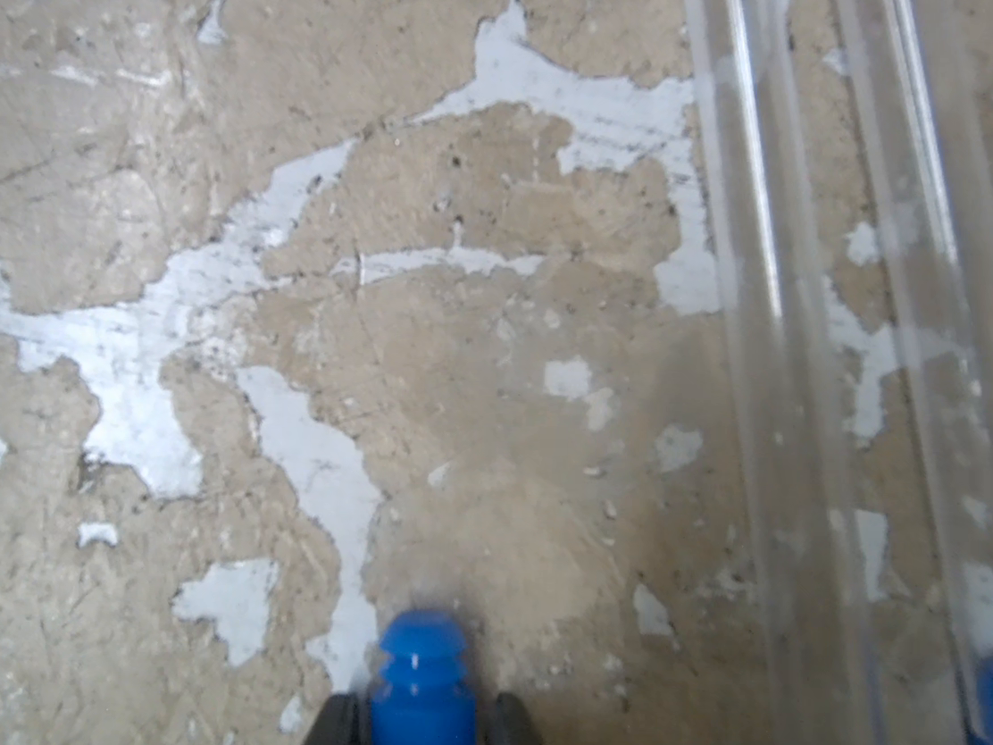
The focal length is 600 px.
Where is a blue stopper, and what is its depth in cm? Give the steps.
Position in the image: (422, 729)
Opposite edges: (370, 704), (476, 703)
Size in the image = √((476 - 370)² + (704 - 703)²) = 106 px
True size ≈ 1.6 cm
Distance from the camera = focal length × true size / size in the image = 600 × 1.6 / 106 = 9.1 cm
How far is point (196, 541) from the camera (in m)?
0.10
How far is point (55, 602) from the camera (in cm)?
9.6
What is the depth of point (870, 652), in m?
0.10
